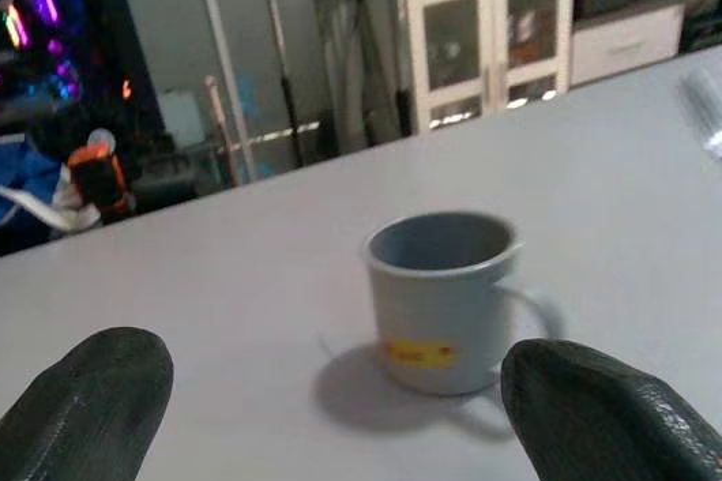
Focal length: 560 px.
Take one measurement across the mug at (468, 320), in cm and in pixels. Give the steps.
Real span: about 9.9 cm
Edges: (451, 212), (480, 388)
Span in pixels = sqrt((480 - 451)^2 + (388 - 212)^2) = 178 px
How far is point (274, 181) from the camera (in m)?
0.75
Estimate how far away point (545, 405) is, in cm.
8.9
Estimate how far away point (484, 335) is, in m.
0.27
